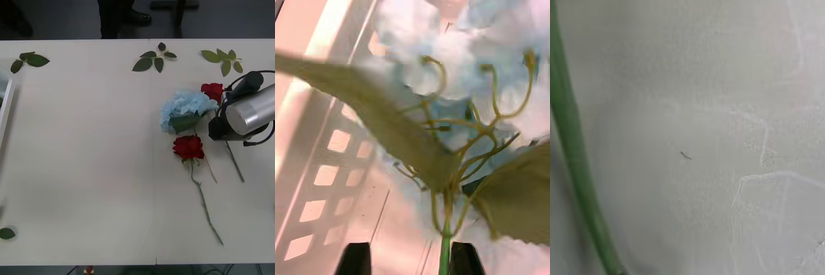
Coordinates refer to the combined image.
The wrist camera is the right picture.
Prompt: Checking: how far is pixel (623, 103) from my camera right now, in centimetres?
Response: It's roughly 9.1 cm from the lens.

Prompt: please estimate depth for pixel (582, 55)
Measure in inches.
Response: Depth: 3.4 in.

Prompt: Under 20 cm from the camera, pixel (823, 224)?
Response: Yep.

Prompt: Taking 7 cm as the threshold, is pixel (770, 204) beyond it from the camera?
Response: Yep.

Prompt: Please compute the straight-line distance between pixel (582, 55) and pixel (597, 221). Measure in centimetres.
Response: It's about 4.1 cm.

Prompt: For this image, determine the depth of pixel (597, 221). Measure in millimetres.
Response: I'd estimate 98 mm.

